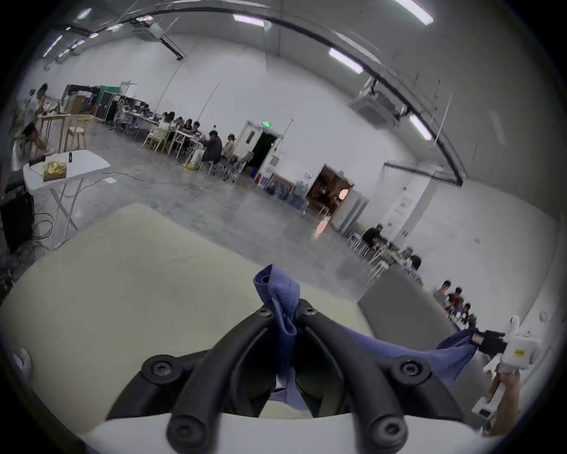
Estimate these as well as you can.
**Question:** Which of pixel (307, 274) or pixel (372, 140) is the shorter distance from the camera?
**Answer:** pixel (307, 274)

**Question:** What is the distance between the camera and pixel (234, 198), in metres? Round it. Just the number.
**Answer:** 3.7

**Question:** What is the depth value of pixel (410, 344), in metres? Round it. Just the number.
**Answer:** 0.7

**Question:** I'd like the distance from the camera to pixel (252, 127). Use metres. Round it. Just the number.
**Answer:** 5.7

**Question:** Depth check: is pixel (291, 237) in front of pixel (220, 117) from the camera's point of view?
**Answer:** yes

